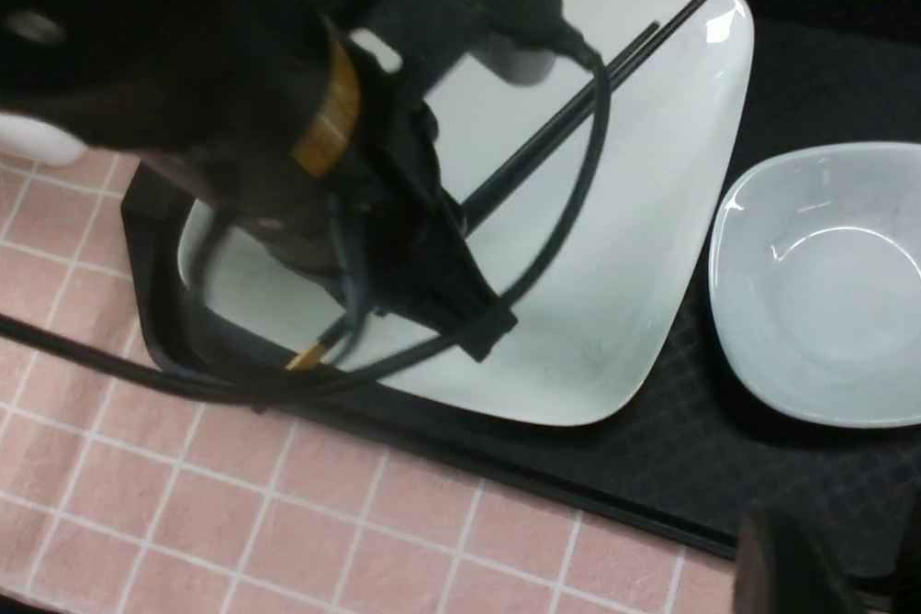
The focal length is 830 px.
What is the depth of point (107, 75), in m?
0.170
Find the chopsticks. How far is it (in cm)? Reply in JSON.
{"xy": [548, 135], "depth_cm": 42.1}
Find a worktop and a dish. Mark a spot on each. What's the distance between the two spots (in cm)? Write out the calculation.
Worktop: pixel (309, 548), depth ≈ 40.1 cm
Dish: pixel (865, 282), depth ≈ 39.2 cm
Offset across the image ≈ 29.2 cm
Depth offset = 40.1 - 39.2 = 0.9 cm
Total distance = √(offset across the image² + depth offset²) = √(29.2² + 0.9²) = 29.2 cm
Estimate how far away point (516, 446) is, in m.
0.396
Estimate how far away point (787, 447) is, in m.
0.385
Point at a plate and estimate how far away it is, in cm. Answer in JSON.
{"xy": [603, 300], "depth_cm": 39.9}
